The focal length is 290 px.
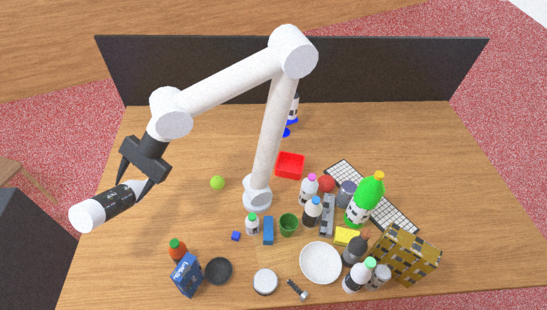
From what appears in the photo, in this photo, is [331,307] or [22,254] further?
[331,307]

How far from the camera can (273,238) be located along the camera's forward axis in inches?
41.79

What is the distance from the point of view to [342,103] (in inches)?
64.72

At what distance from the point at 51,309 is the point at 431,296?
2270 millimetres

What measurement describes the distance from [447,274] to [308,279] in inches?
20.10

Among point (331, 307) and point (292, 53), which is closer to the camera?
point (292, 53)

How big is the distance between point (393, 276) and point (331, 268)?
0.22 meters

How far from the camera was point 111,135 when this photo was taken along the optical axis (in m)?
2.61

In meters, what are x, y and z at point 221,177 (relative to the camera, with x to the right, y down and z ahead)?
(-0.217, 0.096, 1.213)

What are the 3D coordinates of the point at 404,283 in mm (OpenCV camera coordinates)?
(455, 446, 1006)

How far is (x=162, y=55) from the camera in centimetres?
133.0

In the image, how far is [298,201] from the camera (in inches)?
48.05

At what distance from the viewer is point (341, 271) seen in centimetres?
104.4

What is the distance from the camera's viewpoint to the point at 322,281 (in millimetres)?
1000

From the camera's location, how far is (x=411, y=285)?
989mm

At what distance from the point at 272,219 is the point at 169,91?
61.2cm

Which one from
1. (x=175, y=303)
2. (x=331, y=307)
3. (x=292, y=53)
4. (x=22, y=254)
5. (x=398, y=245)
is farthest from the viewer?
(x=331, y=307)

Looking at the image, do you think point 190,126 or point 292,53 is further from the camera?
point 190,126

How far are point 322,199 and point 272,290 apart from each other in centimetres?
41.9

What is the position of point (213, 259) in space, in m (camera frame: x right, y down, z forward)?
(-0.211, 0.370, 1.025)

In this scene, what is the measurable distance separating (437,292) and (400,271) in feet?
0.58

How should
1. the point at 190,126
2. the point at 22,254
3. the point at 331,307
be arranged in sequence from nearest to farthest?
the point at 190,126 < the point at 22,254 < the point at 331,307

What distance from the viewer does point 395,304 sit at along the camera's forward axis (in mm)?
1833
